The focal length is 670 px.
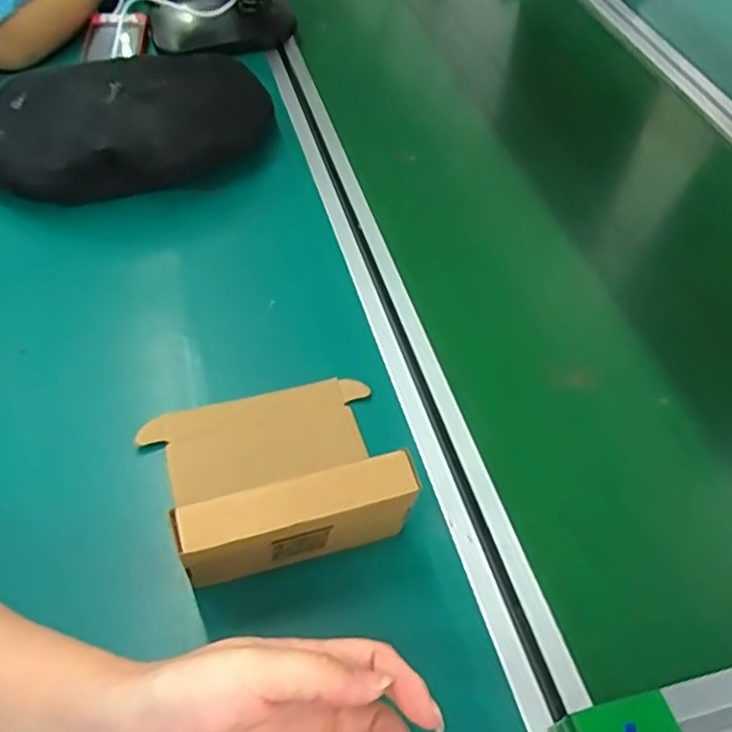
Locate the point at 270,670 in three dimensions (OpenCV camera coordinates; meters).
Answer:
(-0.040, 0.127, 0.273)

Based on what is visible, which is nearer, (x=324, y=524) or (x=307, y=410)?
(x=324, y=524)

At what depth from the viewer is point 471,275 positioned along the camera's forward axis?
4.326ft

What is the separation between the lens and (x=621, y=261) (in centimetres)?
116.1

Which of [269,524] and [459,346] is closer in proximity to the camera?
[269,524]

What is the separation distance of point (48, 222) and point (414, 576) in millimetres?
441

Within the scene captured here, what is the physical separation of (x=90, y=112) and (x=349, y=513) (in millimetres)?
454

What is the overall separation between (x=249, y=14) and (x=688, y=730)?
78.7 centimetres

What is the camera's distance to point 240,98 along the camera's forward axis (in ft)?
2.10

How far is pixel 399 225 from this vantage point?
124.4 cm

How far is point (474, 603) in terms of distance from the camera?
1.331 ft

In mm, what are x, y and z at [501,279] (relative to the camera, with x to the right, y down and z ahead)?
(263, -167, 1338)

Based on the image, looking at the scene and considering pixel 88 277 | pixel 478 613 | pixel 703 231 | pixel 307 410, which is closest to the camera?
pixel 478 613

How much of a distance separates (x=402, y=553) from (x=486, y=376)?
0.96m

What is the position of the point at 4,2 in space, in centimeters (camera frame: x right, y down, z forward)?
(-34.7, -34.8, 64.2)

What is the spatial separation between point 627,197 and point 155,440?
0.94 meters

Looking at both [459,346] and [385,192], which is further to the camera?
[459,346]

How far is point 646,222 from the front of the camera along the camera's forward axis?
3.627 feet

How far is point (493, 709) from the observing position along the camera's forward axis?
368 mm

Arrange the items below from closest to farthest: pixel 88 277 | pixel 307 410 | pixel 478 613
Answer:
pixel 478 613
pixel 307 410
pixel 88 277

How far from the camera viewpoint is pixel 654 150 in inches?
41.10

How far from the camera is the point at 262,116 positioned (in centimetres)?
65.1

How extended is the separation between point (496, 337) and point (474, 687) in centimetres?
100.7
